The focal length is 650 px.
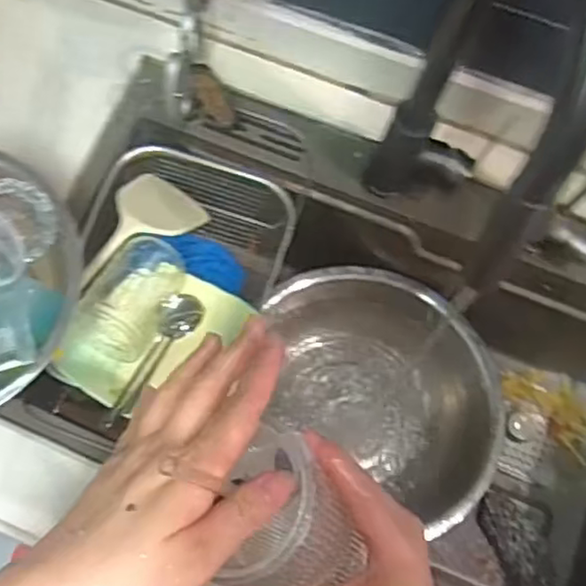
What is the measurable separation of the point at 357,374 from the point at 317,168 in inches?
10.57

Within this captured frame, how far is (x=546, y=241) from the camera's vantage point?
738mm

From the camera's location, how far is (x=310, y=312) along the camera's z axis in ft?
2.86

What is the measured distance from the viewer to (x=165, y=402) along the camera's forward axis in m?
0.33

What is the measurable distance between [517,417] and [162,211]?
549 mm

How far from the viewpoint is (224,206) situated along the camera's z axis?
30.76 inches

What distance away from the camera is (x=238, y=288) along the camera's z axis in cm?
75.8

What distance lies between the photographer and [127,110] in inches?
30.13

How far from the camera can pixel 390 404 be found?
2.769 ft

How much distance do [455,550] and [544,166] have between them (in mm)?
614

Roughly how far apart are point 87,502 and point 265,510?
86 millimetres

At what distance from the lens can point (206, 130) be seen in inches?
30.22

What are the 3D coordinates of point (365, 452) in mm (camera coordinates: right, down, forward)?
(84, 199, 807)

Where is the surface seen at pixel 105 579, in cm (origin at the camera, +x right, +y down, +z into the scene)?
(-8.1, 12.2, 25.8)

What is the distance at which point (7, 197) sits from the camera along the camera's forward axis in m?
0.60

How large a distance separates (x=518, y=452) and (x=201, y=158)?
1.866 ft

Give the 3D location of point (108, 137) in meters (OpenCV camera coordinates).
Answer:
(-0.218, -0.178, 0.748)

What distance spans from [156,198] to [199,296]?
0.384ft
